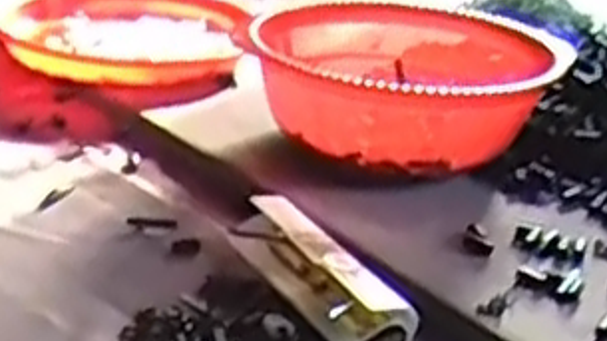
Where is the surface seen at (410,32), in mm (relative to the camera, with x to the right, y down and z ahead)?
(91, -118, 1056)

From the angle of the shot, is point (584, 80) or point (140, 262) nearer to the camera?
point (140, 262)

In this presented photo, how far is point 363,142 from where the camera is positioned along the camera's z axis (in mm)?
882

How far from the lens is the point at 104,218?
84.7cm

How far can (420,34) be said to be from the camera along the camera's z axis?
3.453 ft

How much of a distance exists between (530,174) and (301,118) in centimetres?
18.4

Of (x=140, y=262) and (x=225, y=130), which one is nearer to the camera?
(x=140, y=262)

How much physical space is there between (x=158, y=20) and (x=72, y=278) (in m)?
0.52

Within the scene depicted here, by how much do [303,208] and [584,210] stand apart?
21.4cm

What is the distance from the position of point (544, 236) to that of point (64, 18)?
595 millimetres

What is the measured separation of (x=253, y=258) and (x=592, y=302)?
0.694 feet

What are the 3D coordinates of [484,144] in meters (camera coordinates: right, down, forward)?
(0.128, -0.018, 0.881)

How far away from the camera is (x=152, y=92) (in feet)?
3.47

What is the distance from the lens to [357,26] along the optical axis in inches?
41.21

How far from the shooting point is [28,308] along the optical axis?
725 millimetres

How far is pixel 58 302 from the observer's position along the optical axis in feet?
2.40

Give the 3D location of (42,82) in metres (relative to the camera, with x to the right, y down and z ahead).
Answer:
(-0.234, -0.079, 1.073)

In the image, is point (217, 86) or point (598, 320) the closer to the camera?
point (598, 320)

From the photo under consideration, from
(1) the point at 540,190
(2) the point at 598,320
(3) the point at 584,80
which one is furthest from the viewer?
(3) the point at 584,80

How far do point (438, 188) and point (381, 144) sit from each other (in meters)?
0.05

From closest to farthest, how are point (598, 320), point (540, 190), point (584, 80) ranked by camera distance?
point (598, 320) < point (540, 190) < point (584, 80)

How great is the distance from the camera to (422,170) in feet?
2.90

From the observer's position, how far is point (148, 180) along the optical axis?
0.92 metres
